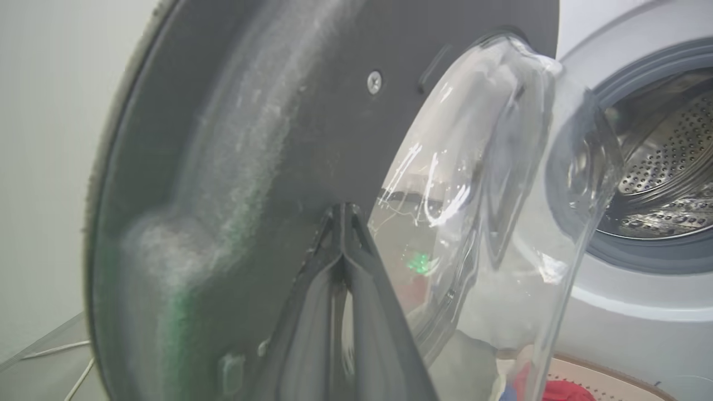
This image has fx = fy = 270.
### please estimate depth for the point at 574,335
49.7 cm

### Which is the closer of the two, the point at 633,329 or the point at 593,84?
The point at 593,84

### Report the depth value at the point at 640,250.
42.6 cm

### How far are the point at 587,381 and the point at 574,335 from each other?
7.7 cm

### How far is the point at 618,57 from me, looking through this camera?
33.2 cm

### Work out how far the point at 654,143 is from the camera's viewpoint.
36.5 cm

